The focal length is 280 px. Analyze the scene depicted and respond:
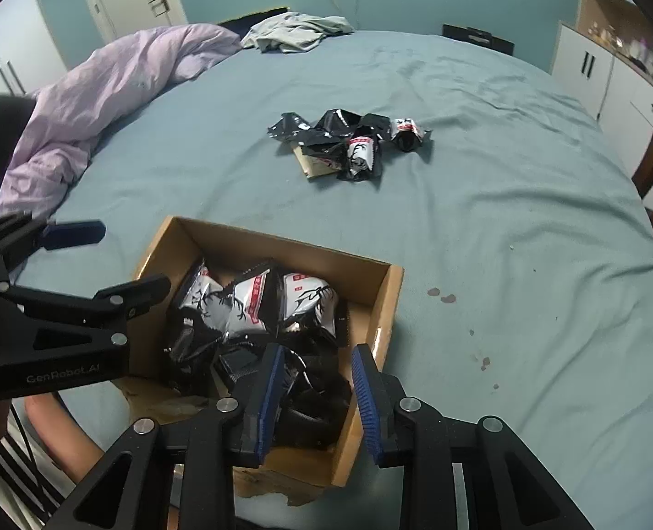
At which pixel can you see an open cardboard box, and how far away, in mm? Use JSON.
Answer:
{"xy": [386, 309], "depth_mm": 151}

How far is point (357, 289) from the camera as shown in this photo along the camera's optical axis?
0.202 meters

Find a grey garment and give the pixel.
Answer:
(294, 32)

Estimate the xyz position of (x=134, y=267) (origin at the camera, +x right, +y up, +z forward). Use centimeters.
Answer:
(-21.6, -0.1, 26.5)

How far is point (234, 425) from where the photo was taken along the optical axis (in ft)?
0.217

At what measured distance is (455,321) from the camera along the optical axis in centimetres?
21.2

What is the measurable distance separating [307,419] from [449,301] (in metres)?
0.147

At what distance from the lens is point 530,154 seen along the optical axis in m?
0.305

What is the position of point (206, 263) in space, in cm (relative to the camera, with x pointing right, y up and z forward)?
(-10.8, 0.2, 24.1)

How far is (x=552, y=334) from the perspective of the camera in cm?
18.9

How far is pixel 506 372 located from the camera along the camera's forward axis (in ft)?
0.605

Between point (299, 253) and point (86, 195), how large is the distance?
1.544 ft

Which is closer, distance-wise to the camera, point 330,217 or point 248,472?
point 248,472

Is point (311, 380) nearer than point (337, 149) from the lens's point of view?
Yes

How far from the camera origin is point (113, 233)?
299mm

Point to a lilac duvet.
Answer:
(102, 98)

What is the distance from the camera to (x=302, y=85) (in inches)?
17.33

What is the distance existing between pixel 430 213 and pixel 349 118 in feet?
0.517

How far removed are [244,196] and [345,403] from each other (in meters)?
0.237
